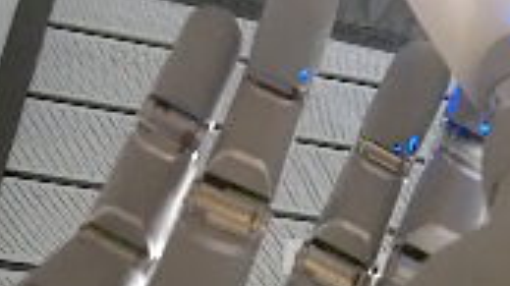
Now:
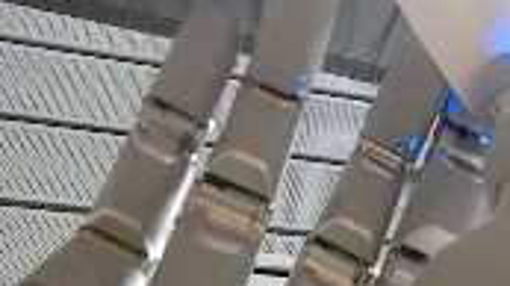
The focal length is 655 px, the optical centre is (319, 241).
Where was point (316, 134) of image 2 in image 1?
hidden
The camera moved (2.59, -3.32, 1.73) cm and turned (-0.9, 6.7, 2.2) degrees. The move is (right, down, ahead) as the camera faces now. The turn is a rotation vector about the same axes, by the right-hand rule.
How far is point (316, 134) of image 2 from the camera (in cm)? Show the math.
Same point in image 1: hidden, so can't triangulate
Estimated depth ≈ 160.5 cm
